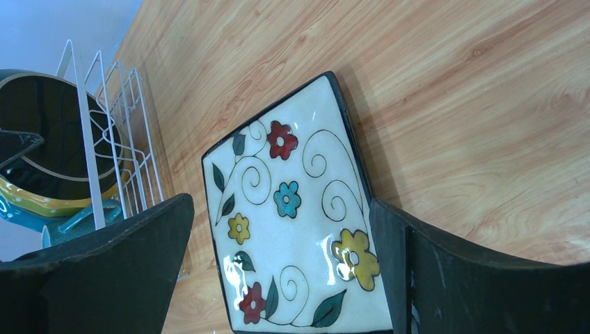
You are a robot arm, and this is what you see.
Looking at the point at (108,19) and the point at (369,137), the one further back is the point at (108,19).
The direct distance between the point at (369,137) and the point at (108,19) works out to 23.6 inches.
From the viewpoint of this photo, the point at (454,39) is 8.1 inches away.
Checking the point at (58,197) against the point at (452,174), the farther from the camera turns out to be the point at (58,197).
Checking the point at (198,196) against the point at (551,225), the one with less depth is the point at (551,225).
